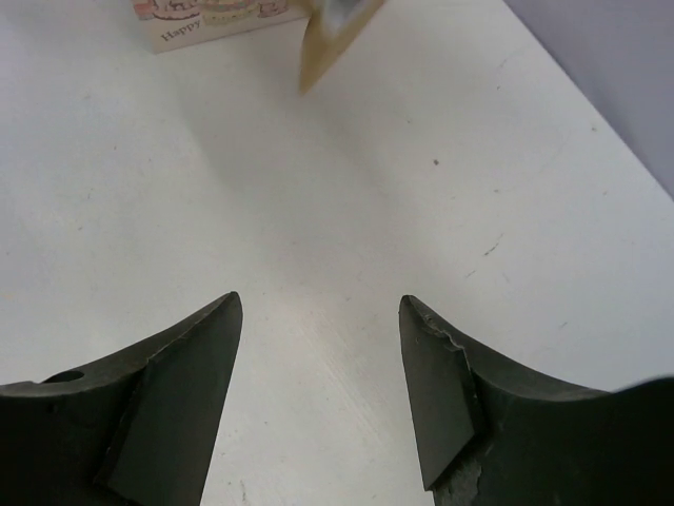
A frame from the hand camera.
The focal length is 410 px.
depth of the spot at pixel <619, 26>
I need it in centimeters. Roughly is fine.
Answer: 44 cm
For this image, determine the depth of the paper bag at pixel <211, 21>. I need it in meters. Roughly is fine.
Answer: 0.44 m
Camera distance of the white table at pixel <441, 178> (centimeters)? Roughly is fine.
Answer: 45 cm
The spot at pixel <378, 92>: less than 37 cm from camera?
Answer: no
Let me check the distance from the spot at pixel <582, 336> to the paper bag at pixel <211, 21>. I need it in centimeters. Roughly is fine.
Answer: 51 cm
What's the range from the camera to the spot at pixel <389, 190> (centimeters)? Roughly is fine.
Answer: 44 cm
